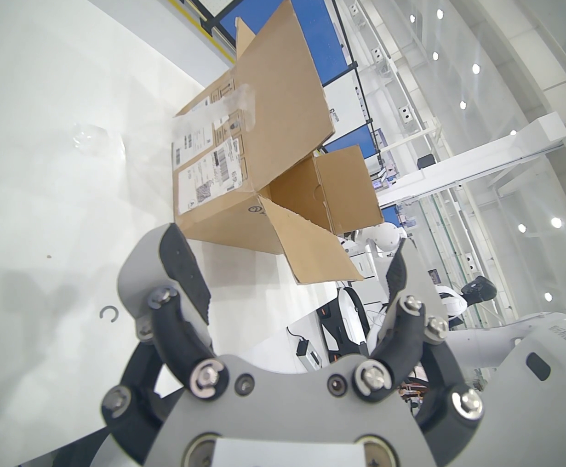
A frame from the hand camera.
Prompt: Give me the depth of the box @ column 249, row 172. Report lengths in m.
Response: Around 0.275 meters

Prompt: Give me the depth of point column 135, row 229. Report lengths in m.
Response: Around 0.292 meters

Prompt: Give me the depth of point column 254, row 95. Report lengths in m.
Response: Around 0.287 meters

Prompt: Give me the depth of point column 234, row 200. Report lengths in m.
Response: Around 0.283 meters

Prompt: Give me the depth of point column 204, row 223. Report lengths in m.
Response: Around 0.320 meters

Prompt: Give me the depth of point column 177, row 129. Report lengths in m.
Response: Around 0.388 meters

